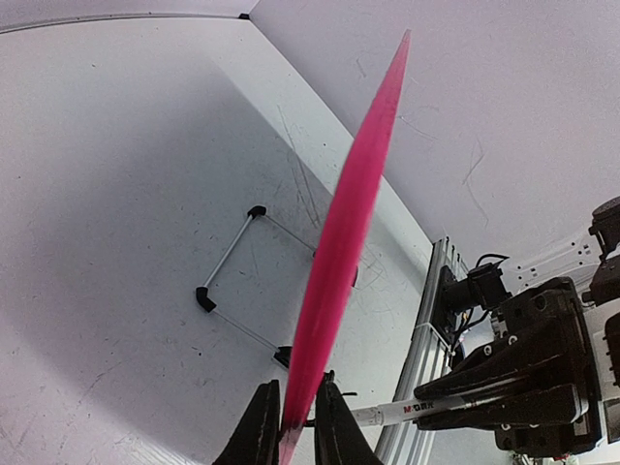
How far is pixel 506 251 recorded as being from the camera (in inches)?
27.77

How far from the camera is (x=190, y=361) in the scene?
265 mm

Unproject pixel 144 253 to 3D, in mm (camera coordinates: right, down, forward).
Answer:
(-146, 25, 284)

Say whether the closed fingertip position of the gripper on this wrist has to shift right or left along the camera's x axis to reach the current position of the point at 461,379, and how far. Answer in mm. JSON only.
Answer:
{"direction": "right", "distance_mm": 71}

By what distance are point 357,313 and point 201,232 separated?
0.244 m

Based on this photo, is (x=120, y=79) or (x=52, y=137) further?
(x=120, y=79)

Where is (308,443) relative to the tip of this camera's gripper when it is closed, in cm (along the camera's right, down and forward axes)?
(0.7, 17.5, 20.2)

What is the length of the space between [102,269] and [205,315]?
0.349 ft

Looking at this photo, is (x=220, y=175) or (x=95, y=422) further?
(x=220, y=175)

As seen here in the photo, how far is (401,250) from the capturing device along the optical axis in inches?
24.66

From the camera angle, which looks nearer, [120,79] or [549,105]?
[120,79]

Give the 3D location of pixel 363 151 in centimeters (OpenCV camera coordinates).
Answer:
(0.9, -1.1, 4.7)

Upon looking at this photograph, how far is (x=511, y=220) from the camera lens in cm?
66.7

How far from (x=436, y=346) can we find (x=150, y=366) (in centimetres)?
48.0

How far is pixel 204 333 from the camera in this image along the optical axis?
0.945 ft

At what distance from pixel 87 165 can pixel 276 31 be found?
616mm

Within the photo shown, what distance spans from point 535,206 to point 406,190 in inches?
12.44

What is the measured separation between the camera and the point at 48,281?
0.688 feet

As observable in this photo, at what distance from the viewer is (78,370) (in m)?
0.197

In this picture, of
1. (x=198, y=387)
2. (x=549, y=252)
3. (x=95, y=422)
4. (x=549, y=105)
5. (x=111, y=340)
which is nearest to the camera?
(x=95, y=422)

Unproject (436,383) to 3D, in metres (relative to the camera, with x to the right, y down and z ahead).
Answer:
(0.060, 0.070, 0.128)

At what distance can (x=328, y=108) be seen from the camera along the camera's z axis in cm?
73.7

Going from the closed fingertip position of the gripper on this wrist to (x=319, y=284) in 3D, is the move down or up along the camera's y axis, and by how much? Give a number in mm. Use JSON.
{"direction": "up", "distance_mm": 45}

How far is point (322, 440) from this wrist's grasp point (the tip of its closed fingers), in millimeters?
32

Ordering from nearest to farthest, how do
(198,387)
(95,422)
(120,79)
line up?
(95,422) < (198,387) < (120,79)

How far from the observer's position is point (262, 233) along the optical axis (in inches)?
15.65

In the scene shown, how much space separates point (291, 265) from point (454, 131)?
19.38 inches
